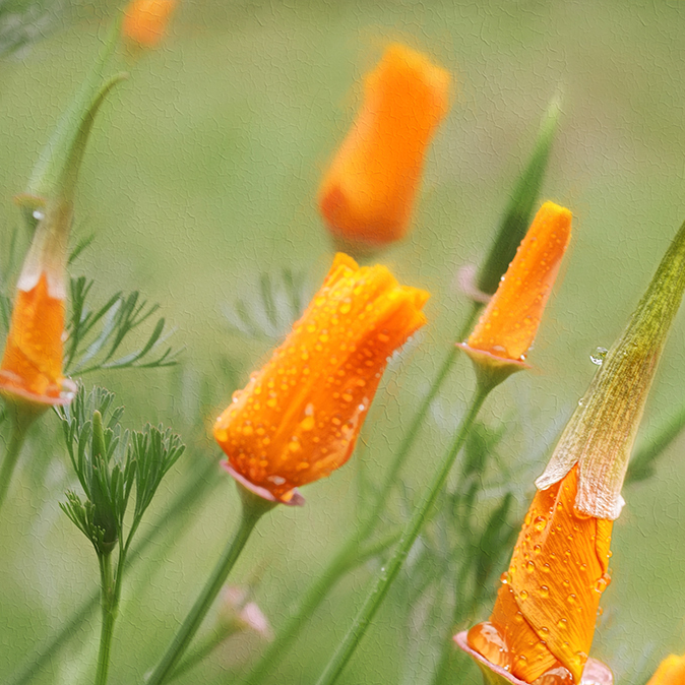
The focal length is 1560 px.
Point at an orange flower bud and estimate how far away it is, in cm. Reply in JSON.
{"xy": [318, 380], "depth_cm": 13.5}
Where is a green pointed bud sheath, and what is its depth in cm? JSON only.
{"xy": [634, 362], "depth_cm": 13.3}
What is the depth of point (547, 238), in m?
0.14
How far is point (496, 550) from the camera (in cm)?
17.8
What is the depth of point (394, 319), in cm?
13.3
